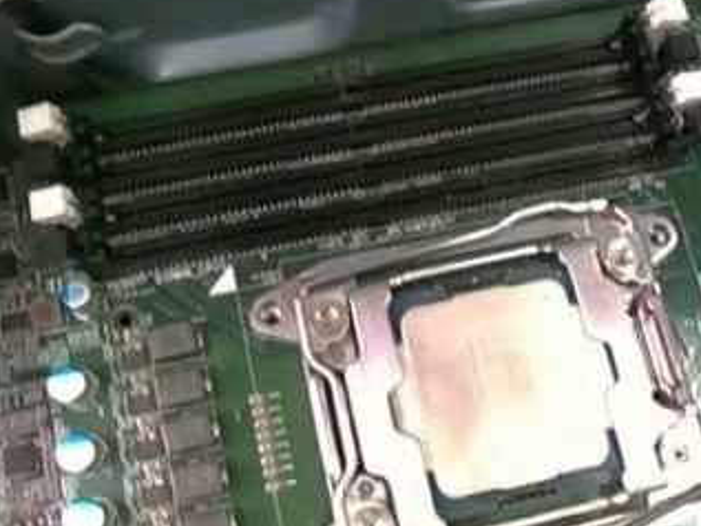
Please tell me the depth of the surface at <467, 14> as seen from the camera.
(a) 22 centimetres (b) 11 centimetres
(a) 22 centimetres
Is the surface at <571, 482> at less than 40 centimetres from the camera?
(a) Yes (b) No
(a) Yes
Depth to the surface at <131, 200>, please.
(a) 21 centimetres (b) 11 centimetres
(a) 21 centimetres
How far is the surface at <571, 482> to the surface at <164, 493>?
(a) 9 centimetres (b) 18 centimetres (c) 36 centimetres
(a) 9 centimetres
Does the surface at <485, 264> sit beyond the 8.1 centimetres mark from the camera?
(a) No (b) Yes
(b) Yes
What's the 3D distance the surface at <208, 385> to the surface at <485, 264>? A rough figure will do.
7 centimetres
Camera-to-surface at <525, 465> range?
(a) 5 centimetres (b) 10 centimetres (c) 18 centimetres (d) 35 centimetres
(c) 18 centimetres
